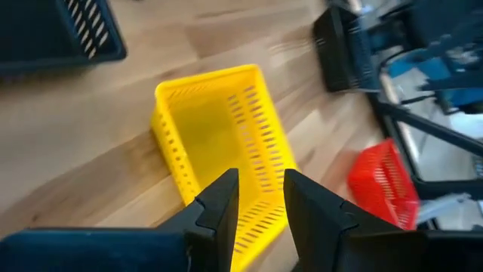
Quick one: fingertip distance to the black basket at [59, 34]?
Answer:
197 millimeters away.
How much left-right adjustment before the fingers are lined up with the red basket at [389, 207]?
Answer:
It's 215 millimeters to the right.
In the image, to point at the red basket at [389, 207], up or down for the end effector?
Answer:
Shift down, then it points at the red basket at [389, 207].
Check whether the end effector's approach axis comes within 30 millimeters of the yellow basket at [216, 128]. (Y/N)
Answer:
N
